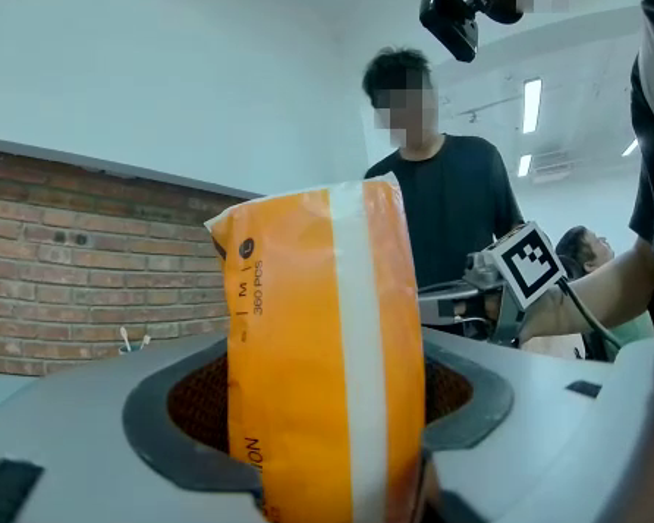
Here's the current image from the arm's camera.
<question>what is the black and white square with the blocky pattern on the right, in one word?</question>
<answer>marker</answer>
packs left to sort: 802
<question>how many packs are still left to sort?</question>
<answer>802 packs</answer>
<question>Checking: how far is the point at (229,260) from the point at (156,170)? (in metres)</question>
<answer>Just about 0.711 meters.</answer>
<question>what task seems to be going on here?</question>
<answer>someone is using a gripper to pick up and hold an orange pack.</answer>
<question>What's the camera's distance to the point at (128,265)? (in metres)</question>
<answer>The depth is 0.592 meters.</answer>
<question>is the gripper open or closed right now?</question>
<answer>closed around something</answer>
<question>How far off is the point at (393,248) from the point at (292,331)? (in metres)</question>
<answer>Best guess: 0.050 meters.</answer>
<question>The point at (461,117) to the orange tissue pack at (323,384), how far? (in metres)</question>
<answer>I get 3.685 meters.</answer>
